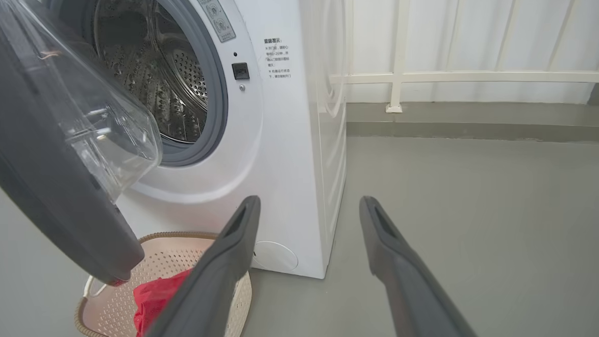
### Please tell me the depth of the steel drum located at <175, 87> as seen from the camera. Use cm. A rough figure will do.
Roughly 64 cm.

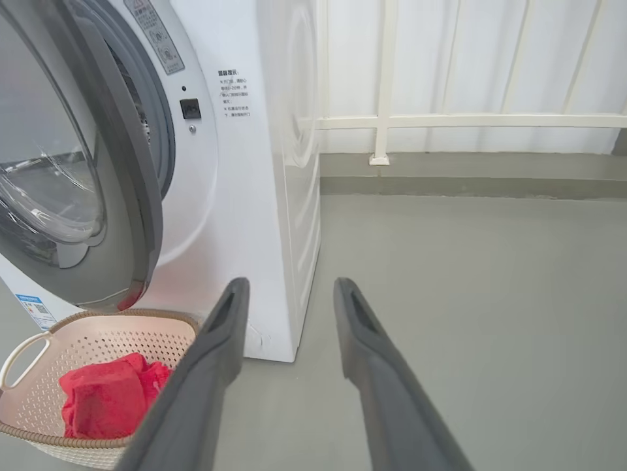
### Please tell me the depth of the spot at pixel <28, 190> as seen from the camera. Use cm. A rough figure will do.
Roughly 40 cm.

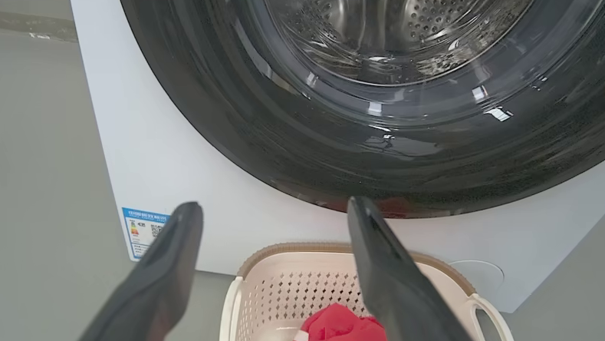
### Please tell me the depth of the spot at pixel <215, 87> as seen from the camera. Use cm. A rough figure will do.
Roughly 30 cm.

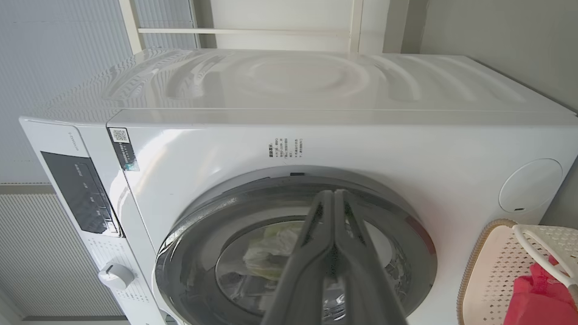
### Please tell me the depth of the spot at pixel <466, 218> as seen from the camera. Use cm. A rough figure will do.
Roughly 43 cm.

